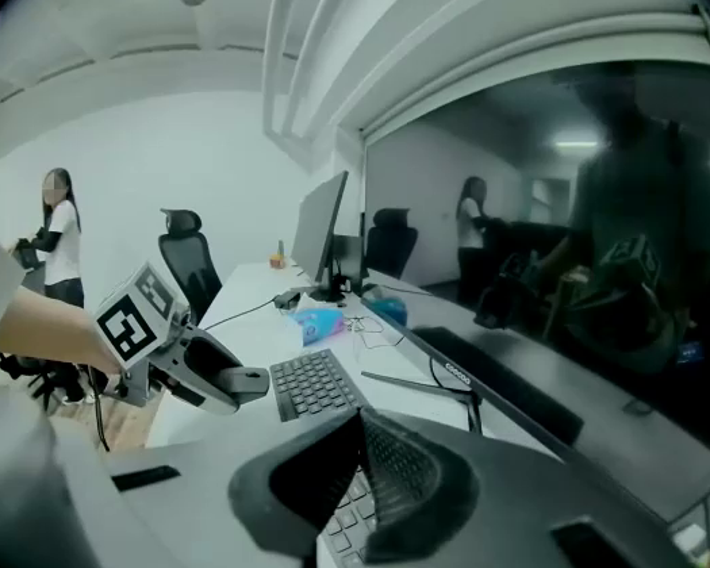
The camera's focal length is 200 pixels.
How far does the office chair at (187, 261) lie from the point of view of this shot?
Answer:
The photo places the office chair at (187, 261) at a depth of 973 mm.
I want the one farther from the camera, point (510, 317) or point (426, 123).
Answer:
Comparing point (426, 123) and point (510, 317), the more distant object is point (426, 123).
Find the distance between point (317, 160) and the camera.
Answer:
In this image, the depth of point (317, 160) is roughly 1740 mm.
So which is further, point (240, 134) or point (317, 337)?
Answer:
Given point (240, 134) and point (317, 337), the farther one from the lens is point (240, 134).
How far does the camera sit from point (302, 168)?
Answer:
Point (302, 168) is at a depth of 1935 mm.
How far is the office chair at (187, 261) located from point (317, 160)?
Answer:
The office chair at (187, 261) and point (317, 160) are 1384 mm apart.
